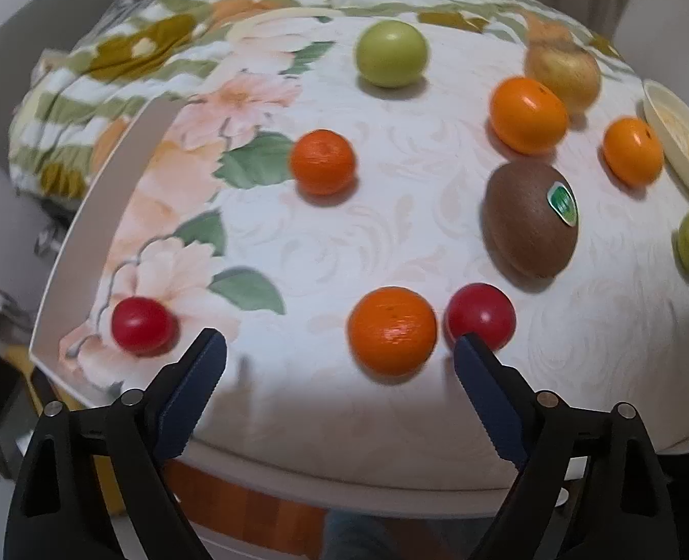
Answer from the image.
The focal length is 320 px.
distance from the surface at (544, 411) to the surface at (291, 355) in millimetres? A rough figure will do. 108
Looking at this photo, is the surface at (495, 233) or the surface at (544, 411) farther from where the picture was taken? surface at (495, 233)
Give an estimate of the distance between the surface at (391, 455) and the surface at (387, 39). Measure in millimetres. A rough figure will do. 242
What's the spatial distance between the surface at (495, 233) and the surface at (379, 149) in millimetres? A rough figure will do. 88
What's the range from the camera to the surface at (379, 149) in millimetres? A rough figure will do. 182
